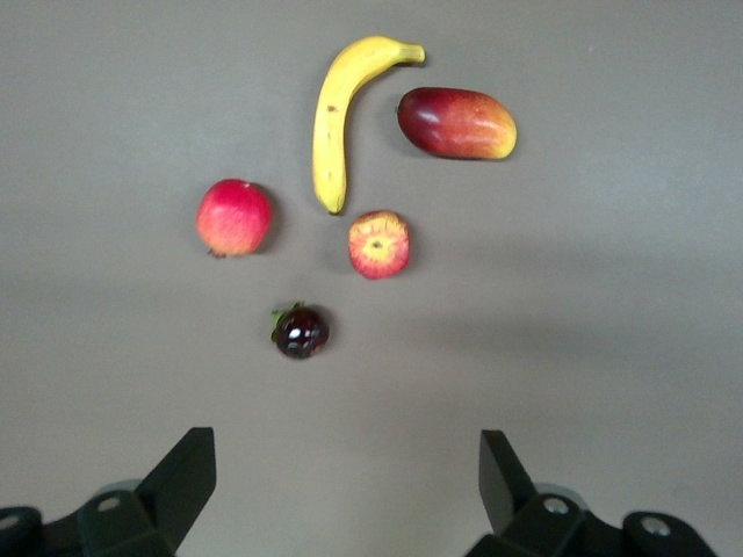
Question: Could you tell me the side and height adjustment to line the gripper up with the apple at (379, 245), in mm? No need to be exact. Answer in a sentence.
Answer: The planar move that aligns the end effector with the apple at (379, 245) is 14 mm right and 75 mm up.

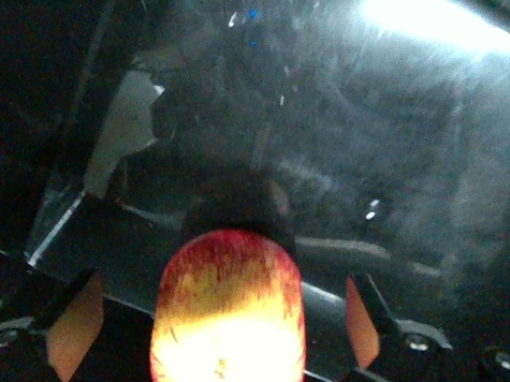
Question: Could you tell me the side and height adjustment to line the gripper up with the red-and-yellow apple, in mm? No need to be exact. Answer in a sentence.
Answer: The planar move that aligns the end effector with the red-and-yellow apple is 2 mm right and 2 mm down.

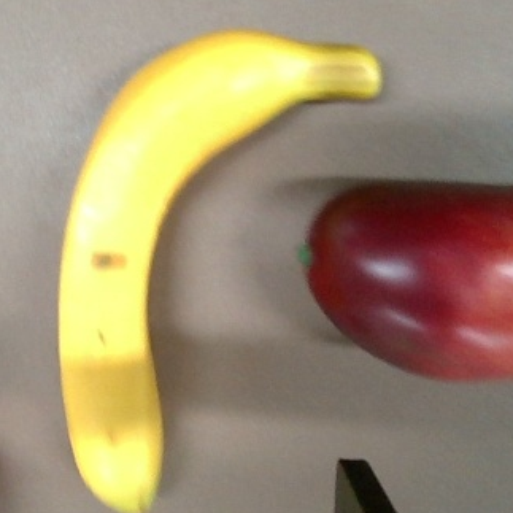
Question: Could you tell me the side and height adjustment to line the gripper up with the banana at (116, 253), in mm? No need to be exact. Answer in a sentence.
Answer: The planar move that aligns the end effector with the banana at (116, 253) is 15 mm left and 60 mm up.

